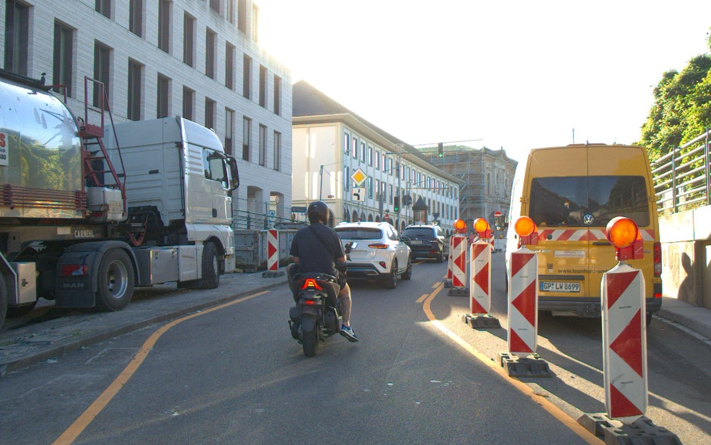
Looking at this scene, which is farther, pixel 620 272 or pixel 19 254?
pixel 19 254

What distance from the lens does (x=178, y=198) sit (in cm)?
1361

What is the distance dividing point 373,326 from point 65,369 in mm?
4255

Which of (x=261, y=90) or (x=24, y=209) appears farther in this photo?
(x=261, y=90)

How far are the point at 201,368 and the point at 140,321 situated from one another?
269 cm

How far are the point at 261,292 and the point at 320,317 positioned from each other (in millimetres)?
7065

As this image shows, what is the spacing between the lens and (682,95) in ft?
117

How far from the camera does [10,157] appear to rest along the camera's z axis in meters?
8.46

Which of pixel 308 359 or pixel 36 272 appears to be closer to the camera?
pixel 308 359

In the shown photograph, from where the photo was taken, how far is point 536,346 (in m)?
8.15

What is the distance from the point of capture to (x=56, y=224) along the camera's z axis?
10.4 metres

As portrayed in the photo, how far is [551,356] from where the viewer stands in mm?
7557

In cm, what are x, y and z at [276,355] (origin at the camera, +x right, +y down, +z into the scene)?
(-89, 143, 747)

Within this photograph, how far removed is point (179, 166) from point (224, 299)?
10.2ft

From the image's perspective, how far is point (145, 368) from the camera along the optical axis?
6.88m

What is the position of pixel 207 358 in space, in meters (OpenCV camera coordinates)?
(-1.62, 1.42, 7.28)

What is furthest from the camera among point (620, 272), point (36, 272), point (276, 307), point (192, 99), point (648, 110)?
point (648, 110)

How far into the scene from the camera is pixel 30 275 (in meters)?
8.48

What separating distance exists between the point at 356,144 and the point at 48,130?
5544 cm

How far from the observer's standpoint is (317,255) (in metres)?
7.81

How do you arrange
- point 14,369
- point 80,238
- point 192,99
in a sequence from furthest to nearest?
point 192,99, point 80,238, point 14,369

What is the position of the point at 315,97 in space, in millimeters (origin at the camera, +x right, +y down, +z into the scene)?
(-3858, -11554, 64005)

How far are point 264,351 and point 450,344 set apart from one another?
2313 mm
